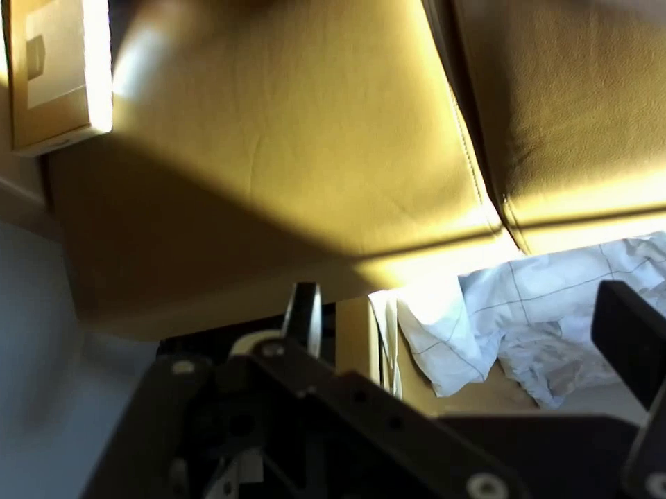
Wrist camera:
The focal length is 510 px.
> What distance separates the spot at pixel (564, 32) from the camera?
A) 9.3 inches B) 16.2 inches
B) 16.2 inches
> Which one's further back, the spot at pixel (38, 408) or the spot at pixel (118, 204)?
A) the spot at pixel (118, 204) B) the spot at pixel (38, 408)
B) the spot at pixel (38, 408)
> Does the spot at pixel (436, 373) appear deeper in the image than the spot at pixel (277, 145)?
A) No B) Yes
B) Yes
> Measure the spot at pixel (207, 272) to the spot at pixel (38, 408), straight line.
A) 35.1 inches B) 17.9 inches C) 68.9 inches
C) 68.9 inches
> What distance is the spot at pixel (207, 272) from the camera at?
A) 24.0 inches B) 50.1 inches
A) 24.0 inches
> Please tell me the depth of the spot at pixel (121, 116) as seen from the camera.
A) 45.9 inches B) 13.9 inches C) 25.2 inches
C) 25.2 inches
